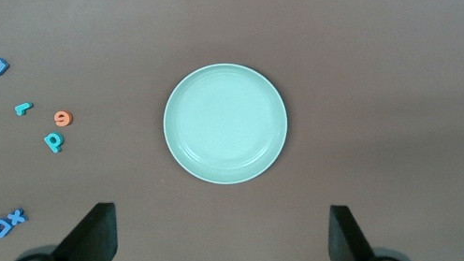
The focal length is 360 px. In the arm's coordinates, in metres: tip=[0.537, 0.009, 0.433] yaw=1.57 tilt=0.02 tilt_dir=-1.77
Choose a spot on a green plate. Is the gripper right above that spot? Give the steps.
Green plate: at (225, 117)
Where the gripper would land: (246, 89)
Offset right in the image ≈ -0.034 m
Offset up in the image ≈ -0.047 m
Image right, in the arm's axes = (cos(yaw), sin(yaw)) = (cos(1.57), sin(1.57)) = (0.001, 1.000)
Image up, in the arm's axes = (-sin(yaw), cos(yaw)) = (-1.000, 0.001)
Move = offset right × image right + offset up × image up = -0.034 × (0.001, 1.000) + (-0.047) × (-1.000, 0.001) = (0.047, -0.034) m
Goal = tip + move = (0.537, 0.009) + (0.047, -0.034) = (0.584, -0.025) m
Distance to move = √(0.047² + (-0.034)²) = 0.058 m
Lined up (within 0.02 m)? 0.058 ≥ 0.02, so no
